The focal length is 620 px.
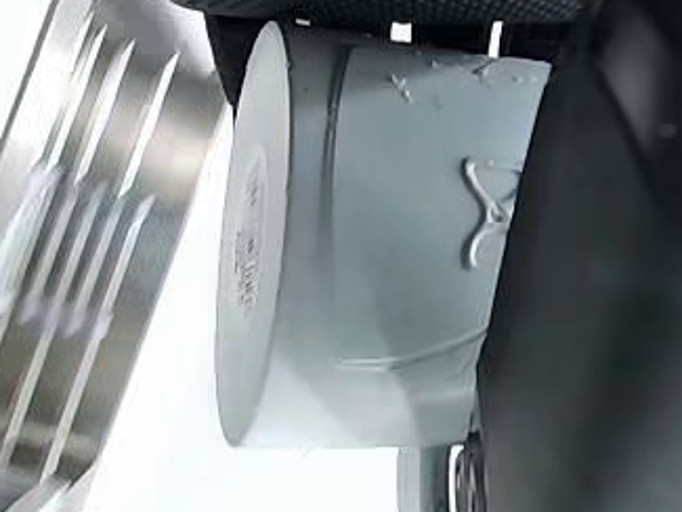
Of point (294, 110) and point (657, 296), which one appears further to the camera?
point (294, 110)

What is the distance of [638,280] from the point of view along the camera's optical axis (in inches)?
1.75

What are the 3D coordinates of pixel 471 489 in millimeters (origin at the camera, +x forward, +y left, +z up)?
(74, -15, -27)

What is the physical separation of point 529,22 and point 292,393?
0.057 meters

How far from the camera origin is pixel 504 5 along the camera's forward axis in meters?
0.075

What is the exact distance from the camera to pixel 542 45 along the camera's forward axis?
89 mm

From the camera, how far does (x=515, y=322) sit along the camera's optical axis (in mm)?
60

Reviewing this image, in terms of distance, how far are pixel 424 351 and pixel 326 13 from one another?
0.155ft

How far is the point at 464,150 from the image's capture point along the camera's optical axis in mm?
78

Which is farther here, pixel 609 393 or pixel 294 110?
pixel 294 110

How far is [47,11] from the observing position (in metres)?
0.213

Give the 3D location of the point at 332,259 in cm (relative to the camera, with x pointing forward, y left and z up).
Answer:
(7.5, 0.1, 0.0)

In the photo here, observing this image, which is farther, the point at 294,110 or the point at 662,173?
the point at 294,110

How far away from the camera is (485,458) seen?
0.067 m

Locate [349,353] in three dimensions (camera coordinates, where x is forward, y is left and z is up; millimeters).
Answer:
(77, -1, -12)

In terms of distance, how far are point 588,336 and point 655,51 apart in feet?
0.075

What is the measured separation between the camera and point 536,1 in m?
0.073

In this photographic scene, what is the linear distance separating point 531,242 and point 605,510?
24 millimetres

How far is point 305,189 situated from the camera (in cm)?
7.5
